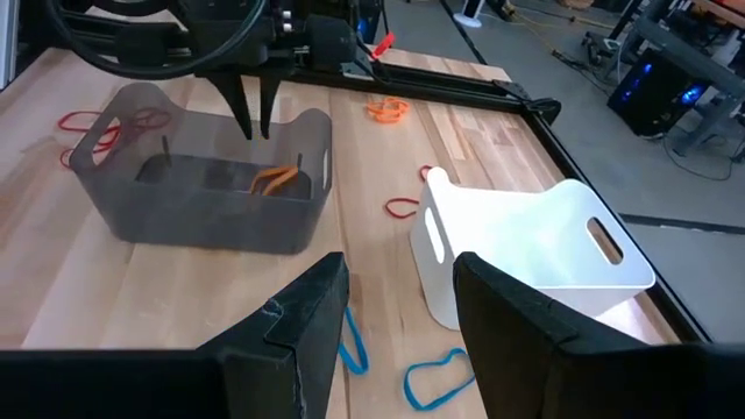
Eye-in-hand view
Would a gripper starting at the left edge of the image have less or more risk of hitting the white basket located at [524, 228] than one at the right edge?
Less

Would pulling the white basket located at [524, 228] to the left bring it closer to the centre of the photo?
Yes

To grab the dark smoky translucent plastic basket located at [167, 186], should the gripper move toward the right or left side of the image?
Left

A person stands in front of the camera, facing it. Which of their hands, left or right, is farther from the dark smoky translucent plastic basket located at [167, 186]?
Left

